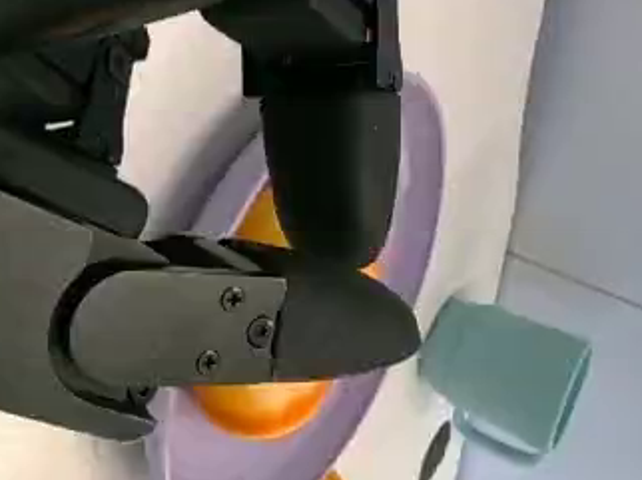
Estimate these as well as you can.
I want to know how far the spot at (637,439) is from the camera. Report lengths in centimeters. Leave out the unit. 64.2
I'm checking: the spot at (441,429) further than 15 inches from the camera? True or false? True
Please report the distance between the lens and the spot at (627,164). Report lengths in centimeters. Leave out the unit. 54.8
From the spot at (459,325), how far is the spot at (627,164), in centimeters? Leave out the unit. 16.3
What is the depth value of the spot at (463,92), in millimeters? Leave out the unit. 446
